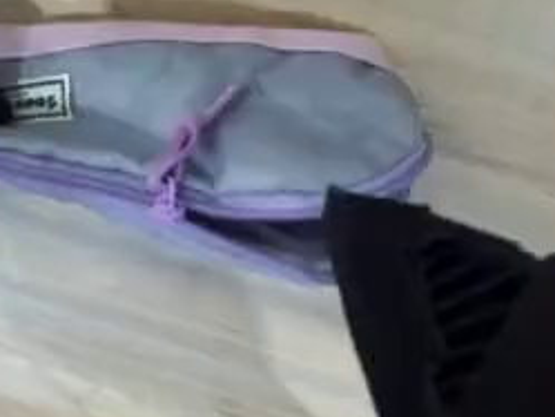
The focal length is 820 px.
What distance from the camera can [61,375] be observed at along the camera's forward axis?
1.602ft

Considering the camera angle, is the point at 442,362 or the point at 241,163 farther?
the point at 241,163

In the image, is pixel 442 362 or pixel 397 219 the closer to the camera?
pixel 442 362

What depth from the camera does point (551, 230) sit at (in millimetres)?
423

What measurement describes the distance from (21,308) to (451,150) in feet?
0.830

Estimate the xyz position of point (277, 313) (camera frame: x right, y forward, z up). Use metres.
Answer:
(-0.001, 0.457, -0.057)

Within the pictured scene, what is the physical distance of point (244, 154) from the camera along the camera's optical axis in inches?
12.37

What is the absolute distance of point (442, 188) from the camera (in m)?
0.414

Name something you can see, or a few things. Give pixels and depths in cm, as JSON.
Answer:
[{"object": "bag", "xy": [190, 143], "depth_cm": 31.4}]

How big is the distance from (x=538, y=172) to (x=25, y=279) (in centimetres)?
27.3

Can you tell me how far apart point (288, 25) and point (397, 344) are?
25.5 cm

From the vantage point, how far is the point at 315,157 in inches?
12.31

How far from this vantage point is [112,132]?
0.331m

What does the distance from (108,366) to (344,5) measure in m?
0.253

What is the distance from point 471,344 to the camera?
13.9cm

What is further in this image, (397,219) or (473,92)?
(473,92)

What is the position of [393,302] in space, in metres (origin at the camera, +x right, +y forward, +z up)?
(0.020, 0.151, -0.016)

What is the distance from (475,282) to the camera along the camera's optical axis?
15.2 cm
